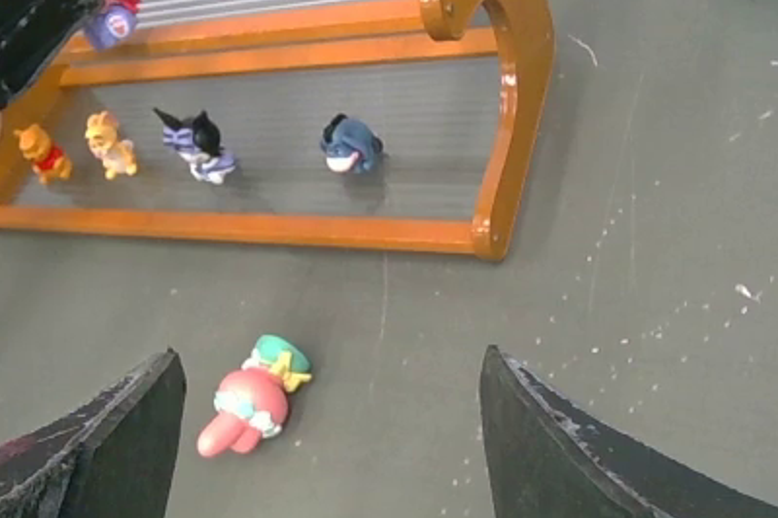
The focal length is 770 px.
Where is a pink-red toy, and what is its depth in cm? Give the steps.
Pixel: (253, 406)
Opposite edges: (226, 449), (287, 342)
Span in pixels = sqrt((287 - 226)^2 + (449 - 342)^2) = 123 px
True span ≈ 6.9 cm
Distance from the camera = focal length * true span / span in pixels = 770 * 6.9 / 123 = 43.2 cm
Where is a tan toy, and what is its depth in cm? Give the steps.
Pixel: (113, 150)
Opposite edges: (93, 115), (127, 174)
Span in pixels = sqrt((127 - 93)^2 + (174 - 115)^2) = 68 px
True span ≈ 5.3 cm
Distance from the camera = focal length * true span / span in pixels = 770 * 5.3 / 68 = 60.0 cm
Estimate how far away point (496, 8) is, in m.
0.426
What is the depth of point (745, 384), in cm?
36.6
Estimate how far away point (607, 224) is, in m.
0.446
